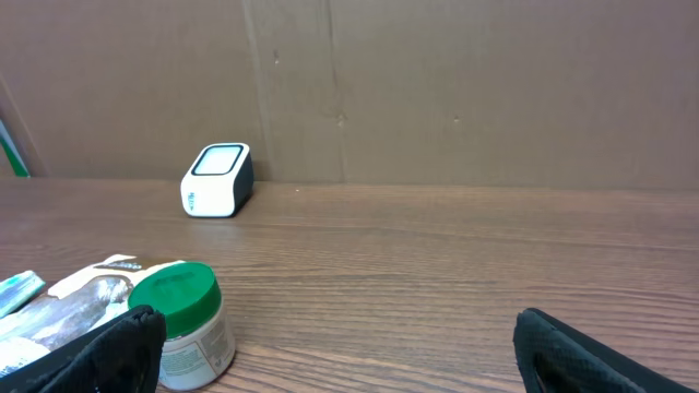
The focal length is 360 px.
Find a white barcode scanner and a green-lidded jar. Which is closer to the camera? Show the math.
White barcode scanner: pixel (216, 181), depth ~ 54.9 cm
Green-lidded jar: pixel (180, 290), depth ~ 27.4 cm
Depths: 27.4 < 54.9
Closer to the camera: green-lidded jar
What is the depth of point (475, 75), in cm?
53.1
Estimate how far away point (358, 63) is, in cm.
56.5
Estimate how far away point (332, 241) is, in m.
0.481
